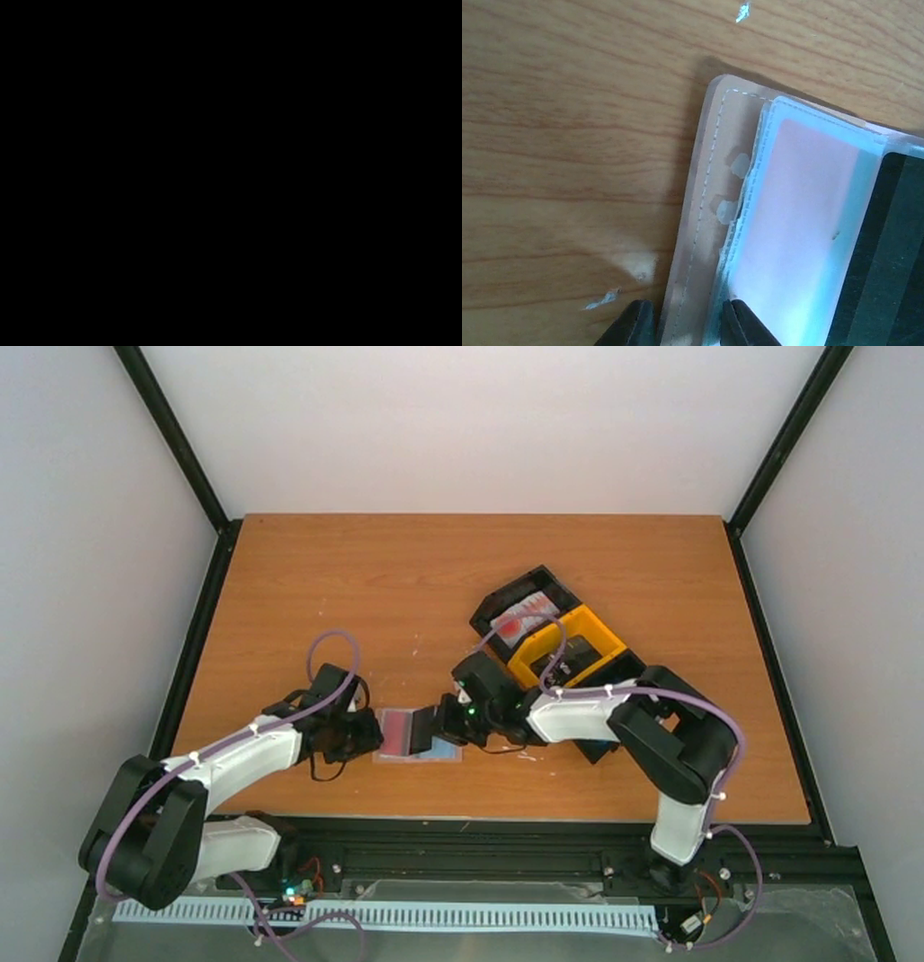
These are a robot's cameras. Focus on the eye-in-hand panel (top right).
* **the card holder at (693, 247) separation from fingertips:** 0.8 inches
